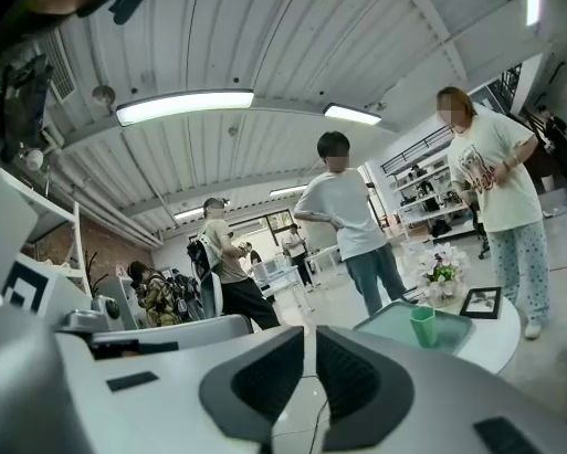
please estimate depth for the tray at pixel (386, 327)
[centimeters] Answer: 43 centimeters
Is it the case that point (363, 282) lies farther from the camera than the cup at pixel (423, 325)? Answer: Yes
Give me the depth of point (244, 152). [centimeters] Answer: 283 centimeters
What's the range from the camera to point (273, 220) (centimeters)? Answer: 472 centimeters
